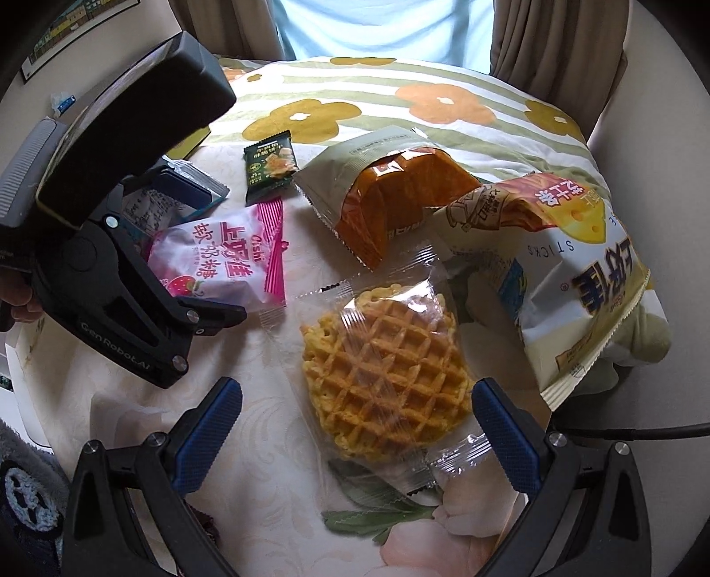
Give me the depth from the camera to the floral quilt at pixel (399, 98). 0.602 m.
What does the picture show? Several packaged snacks lie on a light surface beside a bed with a flower-patterned cover, with black gripper parts in the foreground and at the left.
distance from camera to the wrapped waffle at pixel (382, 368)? 0.124 m.
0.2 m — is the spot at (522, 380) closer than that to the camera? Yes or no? Yes.
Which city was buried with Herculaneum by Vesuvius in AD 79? Pompeii was buried along with Herculaneum.
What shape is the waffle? The waffle is roughly round.
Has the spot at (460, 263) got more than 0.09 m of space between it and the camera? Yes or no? Yes.
